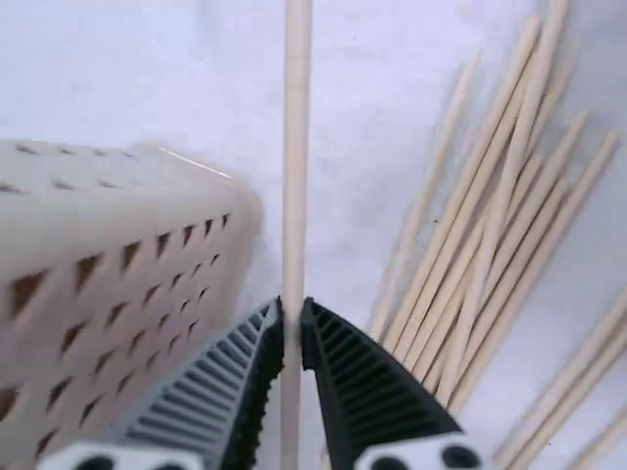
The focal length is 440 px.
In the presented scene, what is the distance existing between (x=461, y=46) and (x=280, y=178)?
91mm

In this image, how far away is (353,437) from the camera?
0.084 metres

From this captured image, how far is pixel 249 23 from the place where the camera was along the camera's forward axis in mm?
189

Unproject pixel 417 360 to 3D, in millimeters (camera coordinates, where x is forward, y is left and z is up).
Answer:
(203, -47, -57)

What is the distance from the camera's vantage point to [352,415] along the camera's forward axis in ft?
0.292

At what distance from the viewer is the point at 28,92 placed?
219 millimetres

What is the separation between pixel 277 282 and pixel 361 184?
0.061 meters

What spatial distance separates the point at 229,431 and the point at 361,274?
0.412 feet

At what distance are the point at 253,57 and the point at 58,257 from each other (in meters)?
0.131

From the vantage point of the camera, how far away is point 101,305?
111 mm

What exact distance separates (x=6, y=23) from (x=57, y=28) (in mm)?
32

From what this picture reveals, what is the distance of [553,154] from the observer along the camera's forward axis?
0.173 m

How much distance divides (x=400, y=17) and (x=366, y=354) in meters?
0.138

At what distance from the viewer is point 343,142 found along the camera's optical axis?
19.1cm

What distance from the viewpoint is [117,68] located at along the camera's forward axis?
206 millimetres

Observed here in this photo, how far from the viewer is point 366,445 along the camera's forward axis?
0.082 m

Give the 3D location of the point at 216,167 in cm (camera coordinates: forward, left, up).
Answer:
(20.6, 4.6, 3.2)

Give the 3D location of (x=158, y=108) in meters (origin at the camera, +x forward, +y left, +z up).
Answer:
(0.205, 0.072, 0.060)
